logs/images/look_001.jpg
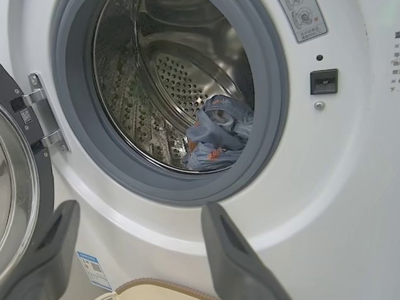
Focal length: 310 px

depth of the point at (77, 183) Its depth is about 523mm.
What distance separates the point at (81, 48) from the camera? I'd estimate 433mm.
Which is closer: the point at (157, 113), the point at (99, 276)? I'd say the point at (99, 276).
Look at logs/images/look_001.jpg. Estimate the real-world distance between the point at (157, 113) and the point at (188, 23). Just about 208mm.
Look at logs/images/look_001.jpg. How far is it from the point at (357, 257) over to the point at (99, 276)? Roughly 490mm in a straight line.
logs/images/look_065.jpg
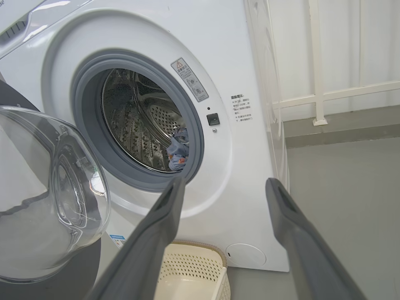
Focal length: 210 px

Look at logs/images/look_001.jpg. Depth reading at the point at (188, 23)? The camera is 649mm from the point at (188, 23).
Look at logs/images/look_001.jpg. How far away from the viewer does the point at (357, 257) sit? Depth: 355mm.
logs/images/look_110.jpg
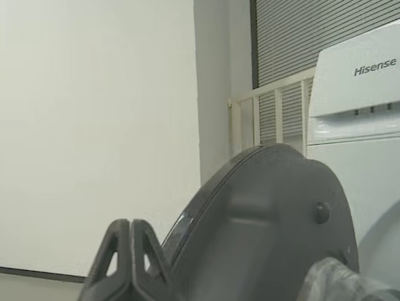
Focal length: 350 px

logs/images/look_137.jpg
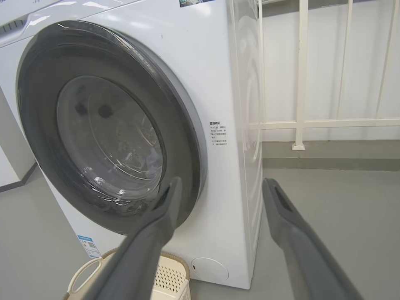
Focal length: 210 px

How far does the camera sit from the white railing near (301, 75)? The depth is 952mm.
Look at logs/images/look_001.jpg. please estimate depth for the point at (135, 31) About 671mm from the camera.
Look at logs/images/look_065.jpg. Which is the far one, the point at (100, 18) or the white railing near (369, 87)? Farther: the white railing near (369, 87)
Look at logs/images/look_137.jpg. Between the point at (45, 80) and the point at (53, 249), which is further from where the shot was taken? The point at (53, 249) is more distant.
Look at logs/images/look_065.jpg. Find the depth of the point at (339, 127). Depth: 974mm.
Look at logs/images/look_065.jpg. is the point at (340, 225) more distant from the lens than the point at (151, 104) Nope
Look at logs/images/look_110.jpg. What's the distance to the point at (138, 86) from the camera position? About 1672mm from the camera.
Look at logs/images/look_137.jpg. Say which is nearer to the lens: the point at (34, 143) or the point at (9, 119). Closer: the point at (34, 143)
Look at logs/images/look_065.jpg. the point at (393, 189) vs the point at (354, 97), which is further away the point at (354, 97)
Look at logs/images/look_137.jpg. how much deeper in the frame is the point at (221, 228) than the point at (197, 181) The point at (221, 228) is farther by 75mm.
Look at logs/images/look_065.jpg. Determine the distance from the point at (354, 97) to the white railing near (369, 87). About 121mm, straight-line.
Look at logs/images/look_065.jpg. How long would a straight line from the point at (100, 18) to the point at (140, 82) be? I'd say 381mm.
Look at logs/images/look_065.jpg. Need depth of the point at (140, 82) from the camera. 742mm.
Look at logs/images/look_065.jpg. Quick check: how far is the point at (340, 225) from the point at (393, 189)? Estimated: 259mm.
